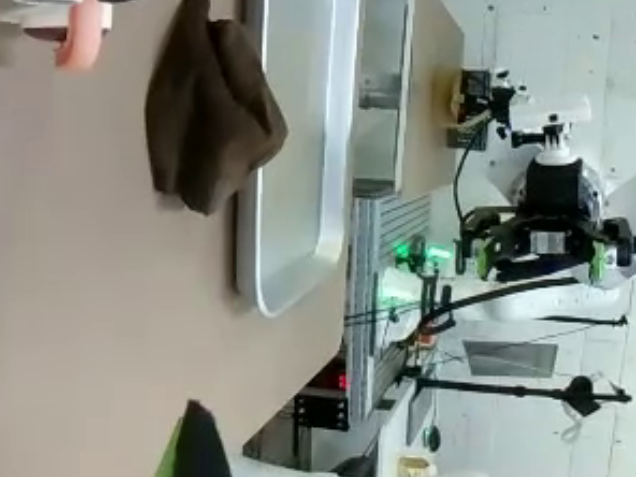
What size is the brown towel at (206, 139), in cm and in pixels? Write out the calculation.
Physical size ~ 12.5 cm
Edges: (183, 201), (246, 34)
Size in the image = sqrt((246 - 183)**2 + (201 - 34)**2) = 178 px
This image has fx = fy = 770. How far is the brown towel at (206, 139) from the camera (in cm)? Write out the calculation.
Distance = focal length * physical size / size in the image = 770 * 12.5 / 178 = 54.1 cm
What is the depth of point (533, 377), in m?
2.860
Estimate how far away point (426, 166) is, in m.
2.480
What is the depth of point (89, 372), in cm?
44.0
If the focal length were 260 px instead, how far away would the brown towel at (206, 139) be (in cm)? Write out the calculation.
Distance = focal length * physical size / size in the image = 260 * 12.5 / 178 = 18.3 cm
